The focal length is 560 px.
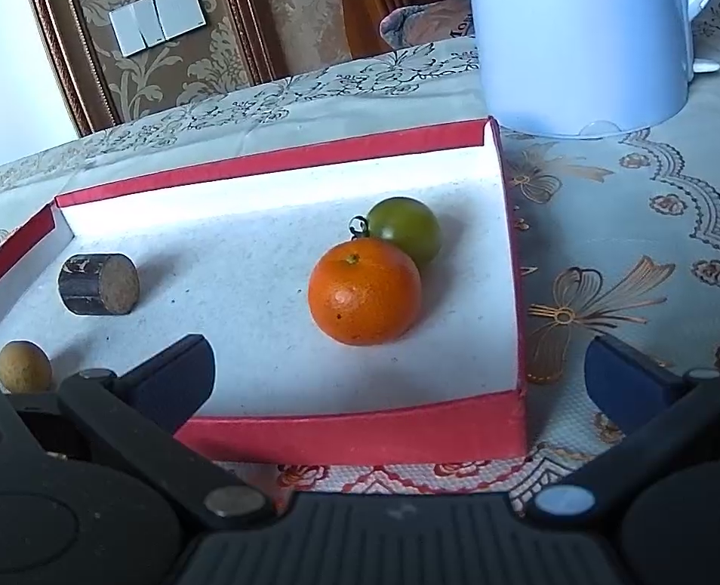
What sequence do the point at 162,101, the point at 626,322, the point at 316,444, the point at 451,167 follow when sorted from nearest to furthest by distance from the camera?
the point at 316,444 < the point at 626,322 < the point at 451,167 < the point at 162,101

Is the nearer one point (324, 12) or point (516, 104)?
point (516, 104)

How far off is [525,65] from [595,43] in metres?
0.047

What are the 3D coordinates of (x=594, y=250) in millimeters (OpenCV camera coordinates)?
(101, -16, 228)

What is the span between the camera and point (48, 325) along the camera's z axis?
295 millimetres

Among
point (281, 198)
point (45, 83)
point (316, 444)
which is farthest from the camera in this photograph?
point (45, 83)

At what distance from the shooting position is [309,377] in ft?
0.707

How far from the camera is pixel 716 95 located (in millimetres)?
313

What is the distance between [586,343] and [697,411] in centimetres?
12.2

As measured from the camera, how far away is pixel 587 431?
163 millimetres

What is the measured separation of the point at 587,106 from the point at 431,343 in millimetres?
195

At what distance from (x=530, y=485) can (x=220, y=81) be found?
1030 millimetres

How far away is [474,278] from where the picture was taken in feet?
0.771

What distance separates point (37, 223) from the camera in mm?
352

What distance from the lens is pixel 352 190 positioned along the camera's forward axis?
12.46 inches

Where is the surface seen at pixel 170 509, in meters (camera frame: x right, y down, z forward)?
(-0.022, 0.025, 0.059)

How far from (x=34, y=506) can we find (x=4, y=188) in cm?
66.5

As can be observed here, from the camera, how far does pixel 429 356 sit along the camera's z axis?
0.208 metres

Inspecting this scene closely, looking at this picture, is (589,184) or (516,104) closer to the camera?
(589,184)

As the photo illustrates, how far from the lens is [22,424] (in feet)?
0.234

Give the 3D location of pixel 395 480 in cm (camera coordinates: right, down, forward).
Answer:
(1.0, 5.9, 17.1)

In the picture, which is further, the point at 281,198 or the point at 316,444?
the point at 281,198

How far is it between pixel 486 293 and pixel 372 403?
0.221 feet
